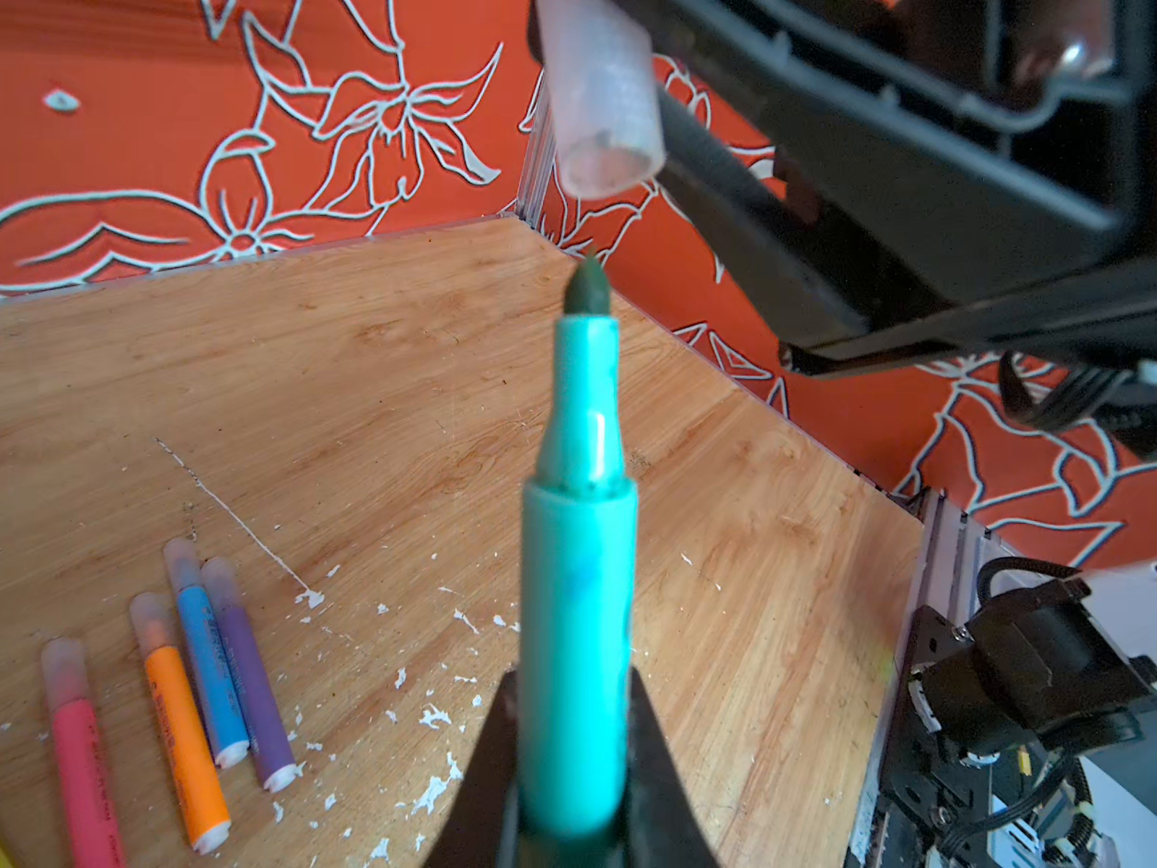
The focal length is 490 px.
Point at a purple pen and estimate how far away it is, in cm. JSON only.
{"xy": [275, 761], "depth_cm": 25.0}
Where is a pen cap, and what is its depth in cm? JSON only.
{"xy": [63, 655], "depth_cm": 25.8}
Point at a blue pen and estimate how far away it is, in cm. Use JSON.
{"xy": [212, 676], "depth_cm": 26.6}
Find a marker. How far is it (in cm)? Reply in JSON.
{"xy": [178, 718], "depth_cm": 25.1}
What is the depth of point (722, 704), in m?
0.355
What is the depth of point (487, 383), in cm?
51.4
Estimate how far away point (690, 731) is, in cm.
33.6
